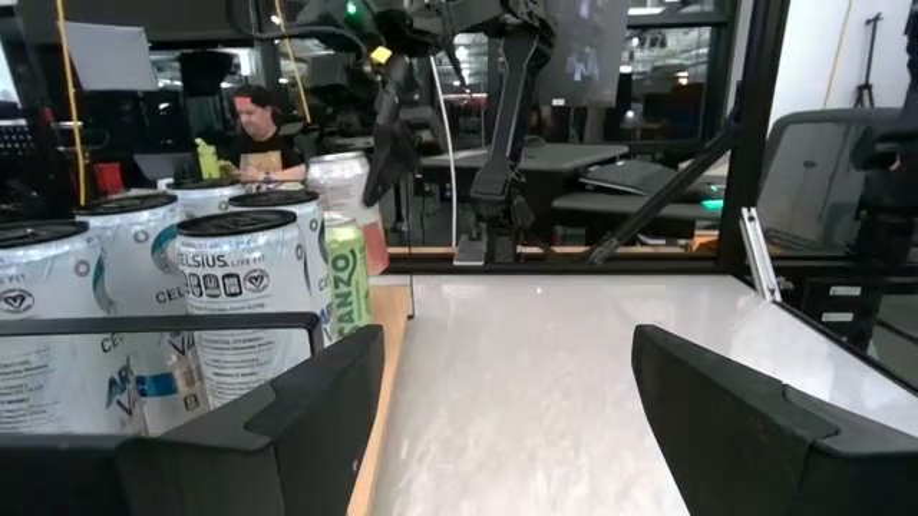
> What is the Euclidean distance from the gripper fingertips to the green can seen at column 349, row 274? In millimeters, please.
296 millimeters in a straight line.
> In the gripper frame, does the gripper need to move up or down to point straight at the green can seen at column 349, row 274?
Shift down.
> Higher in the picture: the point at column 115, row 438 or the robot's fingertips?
In the picture, the robot's fingertips appear higher than the point at column 115, row 438.
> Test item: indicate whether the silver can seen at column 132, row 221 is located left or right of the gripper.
The silver can seen at column 132, row 221? left.
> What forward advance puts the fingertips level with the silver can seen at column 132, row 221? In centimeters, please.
Looks like 16.5 centimeters.
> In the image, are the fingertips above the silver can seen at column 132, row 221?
No.
